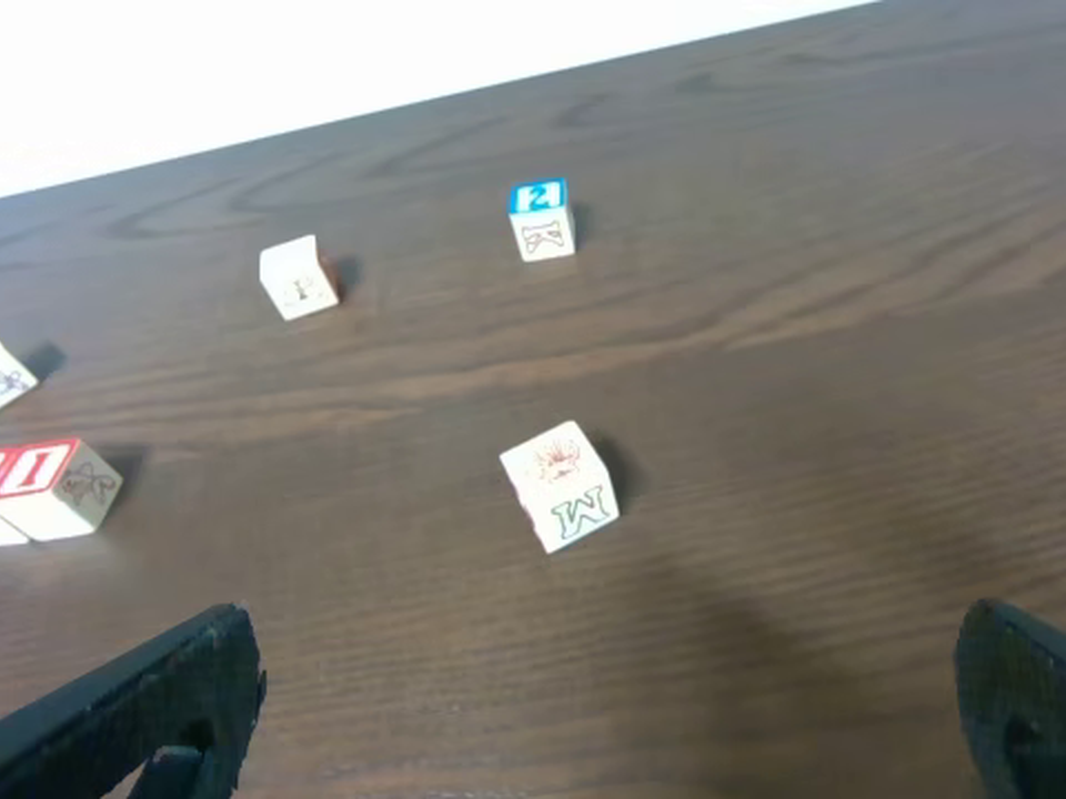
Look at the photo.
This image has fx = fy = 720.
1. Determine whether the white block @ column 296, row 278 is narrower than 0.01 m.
nope
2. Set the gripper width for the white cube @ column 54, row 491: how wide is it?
Probably around 0.041 m.
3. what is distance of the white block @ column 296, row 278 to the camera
Around 0.376 m.
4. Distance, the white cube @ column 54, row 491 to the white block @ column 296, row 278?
0.147 m or so.
